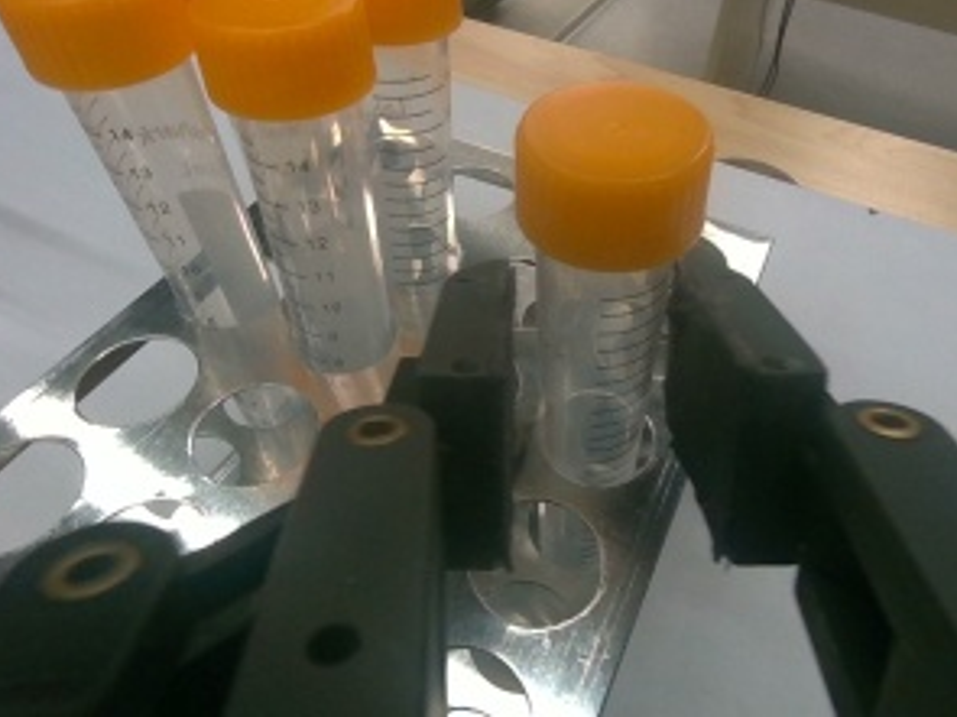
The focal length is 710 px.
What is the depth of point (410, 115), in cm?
11.3
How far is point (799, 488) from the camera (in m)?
0.078
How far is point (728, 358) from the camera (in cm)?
7.8
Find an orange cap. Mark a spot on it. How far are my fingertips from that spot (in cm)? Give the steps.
Where the fingertips would meet: pixel (597, 368), depth ~ 11.2 cm
Orange cap: pixel (614, 141), depth ~ 6.6 cm
Forward = object depth - fingertip depth = 6.6 - 11.2 = -4.6 cm
Right of the fingertips ~ -0.2 cm
Down from the fingertips ~ -2.4 cm
Total distance = sqrt(forward**2 + right**2 + down**2) = sqrt((-4.6)**2 + (-0.2)**2 + (-2.4)**2) = 5.2 cm
